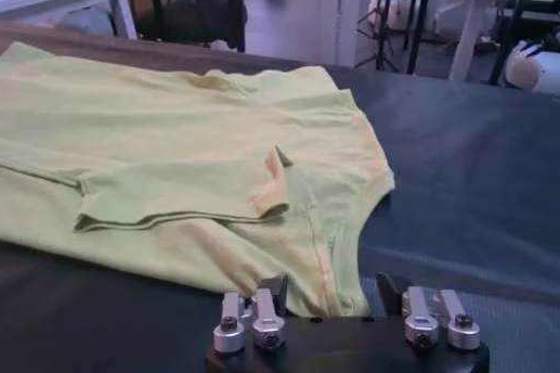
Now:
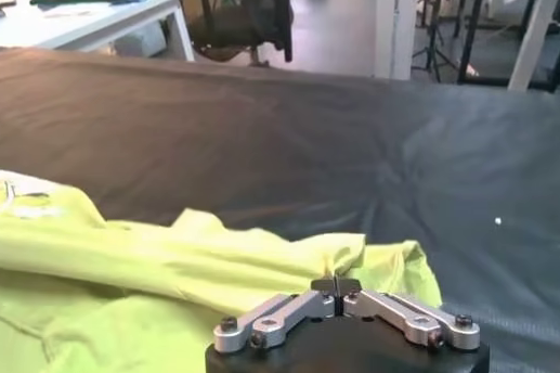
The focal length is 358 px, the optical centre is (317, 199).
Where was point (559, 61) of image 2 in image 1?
[492, 74]
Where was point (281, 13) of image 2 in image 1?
[233, 11]
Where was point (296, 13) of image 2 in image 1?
[251, 15]
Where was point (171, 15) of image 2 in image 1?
[115, 1]
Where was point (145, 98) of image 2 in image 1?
[77, 67]
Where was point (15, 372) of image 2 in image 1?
out of view
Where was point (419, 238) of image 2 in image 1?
hidden
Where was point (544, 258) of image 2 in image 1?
[427, 202]
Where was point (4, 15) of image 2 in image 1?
out of view
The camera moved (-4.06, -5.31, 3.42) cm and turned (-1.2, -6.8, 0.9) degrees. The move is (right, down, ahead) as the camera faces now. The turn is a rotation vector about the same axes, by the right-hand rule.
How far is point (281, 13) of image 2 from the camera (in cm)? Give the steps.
In image 1: (233, 11)
Lens distortion: small
With the camera's turn undone = (233, 11) rotated by (1.2, 6.8, -0.9) degrees = (273, 6)
Parallax in x = 273 - 281 = -8 px, too small to triangulate
Depth ≈ 188.2 cm
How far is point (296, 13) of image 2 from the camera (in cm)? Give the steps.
In image 1: (251, 15)
Lens distortion: small
With the camera's turn undone = (251, 15) rotated by (1.2, 6.8, -0.9) degrees = (291, 9)
Parallax in x = 291 - 296 = -5 px, too small to triangulate
Depth ≈ 357.4 cm
